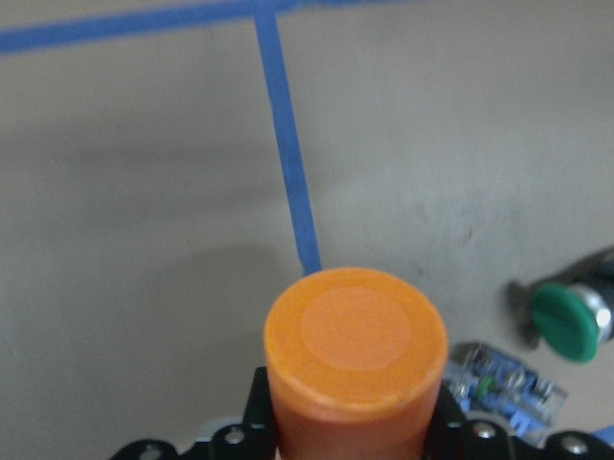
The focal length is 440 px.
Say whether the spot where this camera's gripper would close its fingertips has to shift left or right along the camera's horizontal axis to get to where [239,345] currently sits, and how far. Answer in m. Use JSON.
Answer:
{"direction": "left", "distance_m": 0.045}

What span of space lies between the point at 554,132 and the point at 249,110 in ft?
0.52

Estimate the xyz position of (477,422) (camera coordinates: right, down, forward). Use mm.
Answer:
(42, 48, 111)

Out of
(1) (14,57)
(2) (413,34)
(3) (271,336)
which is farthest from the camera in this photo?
(2) (413,34)

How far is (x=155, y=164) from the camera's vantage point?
20.0 centimetres

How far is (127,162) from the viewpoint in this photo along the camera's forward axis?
0.650 feet

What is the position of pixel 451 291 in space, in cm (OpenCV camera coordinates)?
(7.1, 3.0, 22.4)

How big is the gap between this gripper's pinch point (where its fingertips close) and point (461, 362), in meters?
0.09

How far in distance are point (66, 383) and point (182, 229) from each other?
0.09 m

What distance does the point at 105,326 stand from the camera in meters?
0.20

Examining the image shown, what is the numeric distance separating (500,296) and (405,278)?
2.06 inches

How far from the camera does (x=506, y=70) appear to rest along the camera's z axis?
226 mm

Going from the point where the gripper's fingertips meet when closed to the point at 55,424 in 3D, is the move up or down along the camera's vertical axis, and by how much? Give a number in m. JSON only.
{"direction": "down", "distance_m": 0.028}

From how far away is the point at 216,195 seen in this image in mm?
205

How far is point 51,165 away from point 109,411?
113mm

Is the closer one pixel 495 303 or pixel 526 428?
pixel 526 428

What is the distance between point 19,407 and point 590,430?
286 millimetres

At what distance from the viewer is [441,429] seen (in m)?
0.11

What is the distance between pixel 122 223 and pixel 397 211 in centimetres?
12.9

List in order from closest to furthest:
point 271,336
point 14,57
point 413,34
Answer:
1. point 271,336
2. point 14,57
3. point 413,34

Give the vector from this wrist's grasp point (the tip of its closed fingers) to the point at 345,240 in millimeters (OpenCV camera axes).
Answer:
(5, -53, 55)

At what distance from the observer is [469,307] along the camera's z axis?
22.6 cm

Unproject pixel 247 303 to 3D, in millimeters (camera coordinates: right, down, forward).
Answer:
(-29, 34, 209)

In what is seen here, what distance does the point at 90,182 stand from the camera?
0.20 m

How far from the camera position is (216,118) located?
20.4cm

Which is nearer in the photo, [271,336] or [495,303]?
[271,336]

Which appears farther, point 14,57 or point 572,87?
point 572,87
